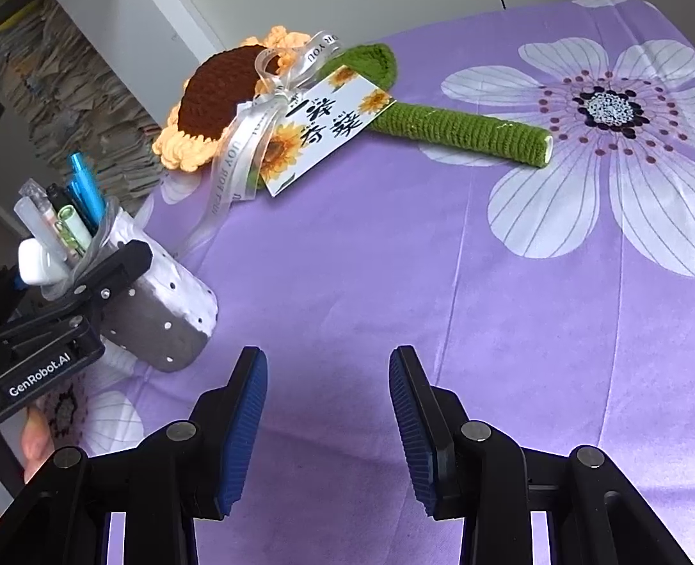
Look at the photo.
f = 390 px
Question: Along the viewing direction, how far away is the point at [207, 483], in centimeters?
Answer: 6.6cm

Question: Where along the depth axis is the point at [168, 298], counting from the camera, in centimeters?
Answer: 21.2cm

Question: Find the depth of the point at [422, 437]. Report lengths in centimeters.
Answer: 8.1cm

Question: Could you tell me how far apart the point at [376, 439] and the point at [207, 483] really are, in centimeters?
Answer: 10.5cm

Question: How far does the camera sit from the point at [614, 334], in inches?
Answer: 5.4in

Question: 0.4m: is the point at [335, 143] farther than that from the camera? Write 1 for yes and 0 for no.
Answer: 0

